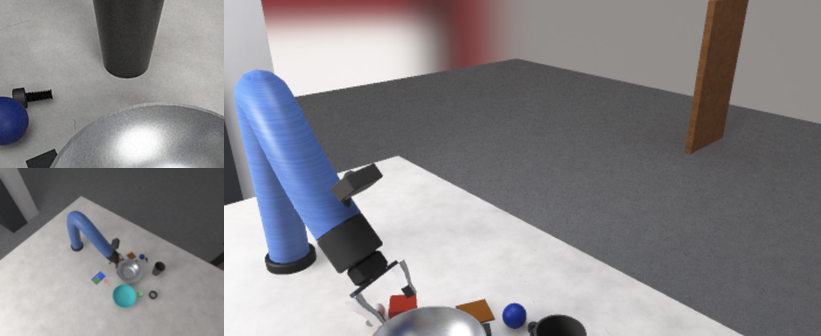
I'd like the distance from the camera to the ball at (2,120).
roughly 11.1 inches
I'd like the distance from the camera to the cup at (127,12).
roughly 11.7 inches
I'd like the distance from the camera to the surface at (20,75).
roughly 14.4 inches
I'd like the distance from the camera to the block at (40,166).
roughly 10.9 inches
